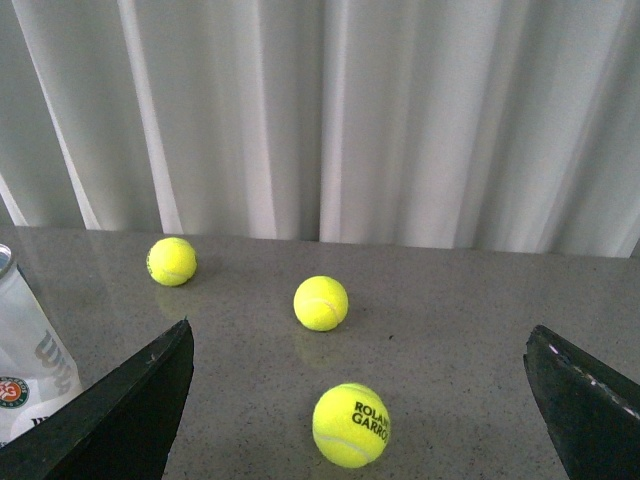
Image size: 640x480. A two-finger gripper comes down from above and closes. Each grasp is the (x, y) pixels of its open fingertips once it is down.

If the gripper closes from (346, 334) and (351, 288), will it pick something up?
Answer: No

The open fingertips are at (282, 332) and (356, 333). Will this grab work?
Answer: No

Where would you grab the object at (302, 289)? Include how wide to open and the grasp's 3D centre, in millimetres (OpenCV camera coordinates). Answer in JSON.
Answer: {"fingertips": [[289, 304], [352, 308]], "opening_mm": 78, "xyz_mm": [0, 76, 492]}

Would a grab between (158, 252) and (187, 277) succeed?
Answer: Yes

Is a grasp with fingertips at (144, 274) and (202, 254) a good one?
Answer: Yes

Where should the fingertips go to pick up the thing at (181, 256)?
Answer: [[143, 263], [200, 264]]

